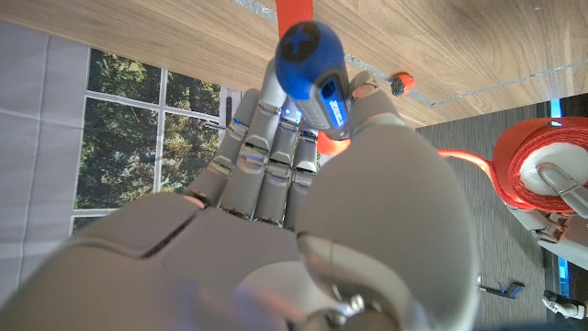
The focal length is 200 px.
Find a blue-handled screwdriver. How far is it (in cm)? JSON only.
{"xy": [313, 68], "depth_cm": 8.4}
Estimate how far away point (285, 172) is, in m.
0.119
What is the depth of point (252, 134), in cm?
11.3
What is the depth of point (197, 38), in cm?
34.6
